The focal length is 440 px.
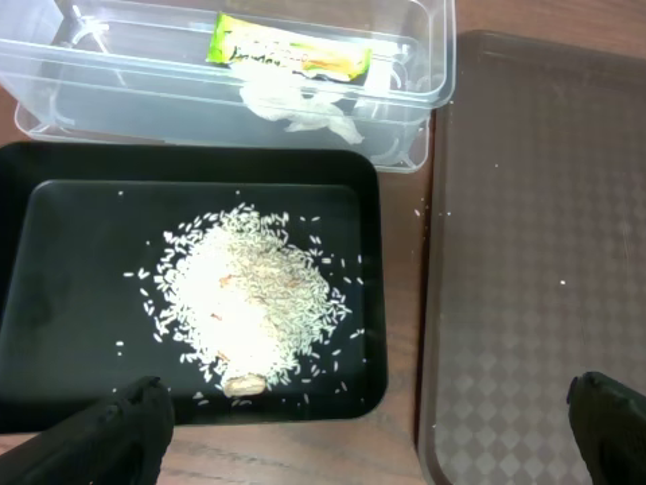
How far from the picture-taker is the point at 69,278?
33.0 centimetres

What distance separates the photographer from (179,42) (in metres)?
0.399

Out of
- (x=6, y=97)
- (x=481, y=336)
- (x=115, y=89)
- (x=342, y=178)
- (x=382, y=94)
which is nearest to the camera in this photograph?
(x=382, y=94)

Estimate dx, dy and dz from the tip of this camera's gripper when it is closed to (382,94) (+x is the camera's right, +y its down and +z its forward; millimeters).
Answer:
(28, -124, 171)

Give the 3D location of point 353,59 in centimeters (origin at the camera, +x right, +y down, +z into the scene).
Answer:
(2.7, -16.1, 38.4)

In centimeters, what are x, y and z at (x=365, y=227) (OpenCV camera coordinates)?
(3.4, -1.2, 34.5)

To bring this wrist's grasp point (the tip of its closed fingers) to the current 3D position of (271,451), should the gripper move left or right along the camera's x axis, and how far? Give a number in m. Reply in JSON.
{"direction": "left", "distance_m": 0.043}

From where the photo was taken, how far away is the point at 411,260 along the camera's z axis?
1.122 ft

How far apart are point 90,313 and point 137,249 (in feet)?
0.175

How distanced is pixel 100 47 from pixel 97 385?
28.1cm

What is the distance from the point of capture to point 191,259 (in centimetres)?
33.5

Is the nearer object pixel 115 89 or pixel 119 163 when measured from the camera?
pixel 115 89

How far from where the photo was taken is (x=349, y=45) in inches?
15.45

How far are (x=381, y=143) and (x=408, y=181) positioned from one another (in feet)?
0.156

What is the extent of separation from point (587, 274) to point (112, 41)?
0.452 metres

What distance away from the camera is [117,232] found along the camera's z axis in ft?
1.120

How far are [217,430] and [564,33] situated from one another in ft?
1.580

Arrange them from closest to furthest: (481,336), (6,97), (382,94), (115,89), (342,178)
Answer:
(382,94) → (115,89) → (481,336) → (342,178) → (6,97)

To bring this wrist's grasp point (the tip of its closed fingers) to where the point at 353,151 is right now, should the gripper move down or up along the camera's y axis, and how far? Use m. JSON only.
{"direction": "up", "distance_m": 0.101}

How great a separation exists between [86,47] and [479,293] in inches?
15.32

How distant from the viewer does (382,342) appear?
0.943 feet

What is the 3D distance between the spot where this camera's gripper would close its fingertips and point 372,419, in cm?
23.0

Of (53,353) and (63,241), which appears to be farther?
(63,241)

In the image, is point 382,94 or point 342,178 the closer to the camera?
point 382,94

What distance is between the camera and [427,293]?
1.092 ft

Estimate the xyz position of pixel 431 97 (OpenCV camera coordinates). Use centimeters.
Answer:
(6.7, -9.0, 26.6)

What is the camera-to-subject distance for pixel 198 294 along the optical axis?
32.6 centimetres
